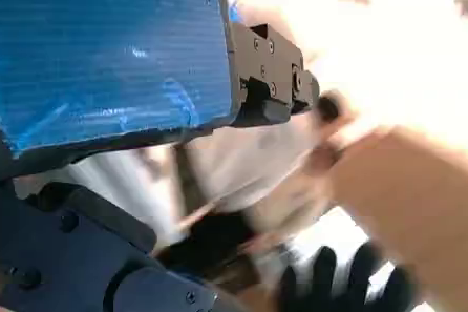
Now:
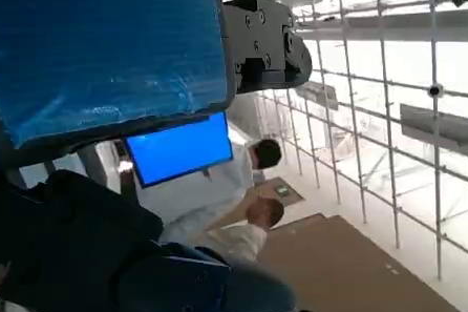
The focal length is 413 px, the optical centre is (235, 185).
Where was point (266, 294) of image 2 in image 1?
on the gripper
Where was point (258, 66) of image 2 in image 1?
on the gripper
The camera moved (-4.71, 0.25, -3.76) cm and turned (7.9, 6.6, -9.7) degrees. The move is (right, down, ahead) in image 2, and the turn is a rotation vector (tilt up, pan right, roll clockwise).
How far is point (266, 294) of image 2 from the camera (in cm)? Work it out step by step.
Match in image 1: it moves with the camera, so can't triangulate
Depth ~ 9.0 cm
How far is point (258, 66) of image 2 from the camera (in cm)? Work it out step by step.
Match in image 1: it moves with the camera, so can't triangulate
Depth ~ 8.9 cm
